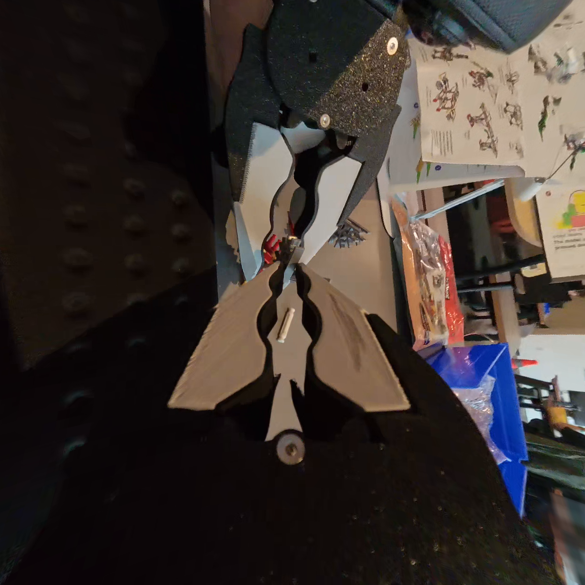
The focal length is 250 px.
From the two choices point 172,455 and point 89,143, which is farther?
point 89,143

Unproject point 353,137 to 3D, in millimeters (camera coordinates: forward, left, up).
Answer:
(141, -35, 89)

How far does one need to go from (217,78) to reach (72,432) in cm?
26.5

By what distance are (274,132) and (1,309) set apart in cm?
14.3

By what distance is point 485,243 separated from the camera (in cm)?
125.8

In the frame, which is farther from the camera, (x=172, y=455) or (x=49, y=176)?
(x=49, y=176)

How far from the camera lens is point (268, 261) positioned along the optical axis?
17.9 cm

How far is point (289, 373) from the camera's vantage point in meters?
0.22

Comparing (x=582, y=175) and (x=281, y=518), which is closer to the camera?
(x=281, y=518)

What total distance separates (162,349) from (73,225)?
2.91 inches

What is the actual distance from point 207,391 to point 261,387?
15mm

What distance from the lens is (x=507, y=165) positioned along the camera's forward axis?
281mm

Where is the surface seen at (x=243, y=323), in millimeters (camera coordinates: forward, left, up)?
(90, 18, -11)

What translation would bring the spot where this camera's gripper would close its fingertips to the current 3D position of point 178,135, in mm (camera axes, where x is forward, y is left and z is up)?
(5, 73, 85)

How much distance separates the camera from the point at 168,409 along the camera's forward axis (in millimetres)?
63

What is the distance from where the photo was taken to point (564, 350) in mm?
4777

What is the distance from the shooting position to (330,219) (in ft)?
0.54

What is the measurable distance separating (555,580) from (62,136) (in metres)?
0.21

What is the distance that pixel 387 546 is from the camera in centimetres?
4.0

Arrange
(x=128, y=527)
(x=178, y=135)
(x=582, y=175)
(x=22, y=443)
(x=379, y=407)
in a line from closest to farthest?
(x=128, y=527) < (x=379, y=407) < (x=22, y=443) < (x=178, y=135) < (x=582, y=175)

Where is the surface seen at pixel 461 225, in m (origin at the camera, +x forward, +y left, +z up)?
(1.349, -0.931, 0.369)

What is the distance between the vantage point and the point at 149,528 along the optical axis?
0.04m

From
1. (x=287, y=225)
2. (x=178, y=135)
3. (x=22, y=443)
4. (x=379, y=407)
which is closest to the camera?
(x=379, y=407)

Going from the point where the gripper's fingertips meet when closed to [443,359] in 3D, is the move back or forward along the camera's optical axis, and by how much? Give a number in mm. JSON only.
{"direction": "forward", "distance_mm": 263}

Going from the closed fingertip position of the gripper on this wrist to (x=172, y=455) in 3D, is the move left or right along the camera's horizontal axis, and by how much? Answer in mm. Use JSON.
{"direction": "left", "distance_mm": 25}

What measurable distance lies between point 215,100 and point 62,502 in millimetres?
268

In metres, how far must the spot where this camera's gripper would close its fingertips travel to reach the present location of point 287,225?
0.10
